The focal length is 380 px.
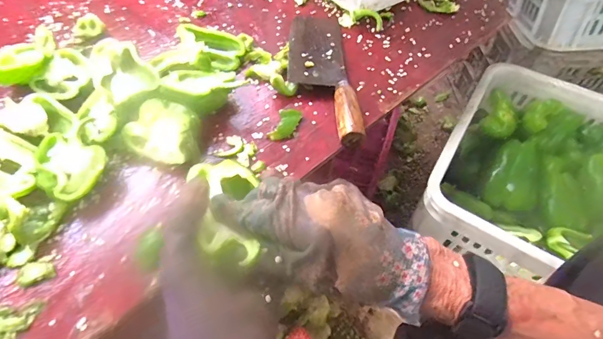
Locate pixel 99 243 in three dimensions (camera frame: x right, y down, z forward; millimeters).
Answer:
(-206, 76, 388)

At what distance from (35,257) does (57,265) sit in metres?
0.023

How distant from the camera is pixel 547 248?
0.565 m

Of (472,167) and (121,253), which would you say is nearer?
(121,253)

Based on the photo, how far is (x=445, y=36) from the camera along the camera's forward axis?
57.8 cm

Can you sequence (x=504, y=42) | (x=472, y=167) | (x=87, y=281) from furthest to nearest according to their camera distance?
(x=504, y=42) > (x=472, y=167) > (x=87, y=281)

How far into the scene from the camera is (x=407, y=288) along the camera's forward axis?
244 mm

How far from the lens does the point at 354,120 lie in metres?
0.444

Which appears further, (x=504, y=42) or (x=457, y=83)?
(x=457, y=83)

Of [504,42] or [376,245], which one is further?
[504,42]

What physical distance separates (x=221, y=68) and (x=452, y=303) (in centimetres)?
40.8

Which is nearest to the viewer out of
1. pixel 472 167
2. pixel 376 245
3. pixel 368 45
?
pixel 376 245

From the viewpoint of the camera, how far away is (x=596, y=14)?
1.994ft

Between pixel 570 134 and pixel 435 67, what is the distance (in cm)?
29.1

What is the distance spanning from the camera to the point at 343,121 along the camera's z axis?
448 millimetres

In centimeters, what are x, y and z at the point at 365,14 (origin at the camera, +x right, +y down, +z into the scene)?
(10.0, -24.2, 58.3)

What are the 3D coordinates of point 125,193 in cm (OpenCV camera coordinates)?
(-19.6, 2.7, 42.0)

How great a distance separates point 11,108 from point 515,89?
74.9 cm

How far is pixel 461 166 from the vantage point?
639 mm

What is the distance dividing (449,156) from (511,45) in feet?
1.156

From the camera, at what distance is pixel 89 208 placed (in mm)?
411

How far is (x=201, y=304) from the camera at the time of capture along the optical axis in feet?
0.759

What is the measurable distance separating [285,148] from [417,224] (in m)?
0.267
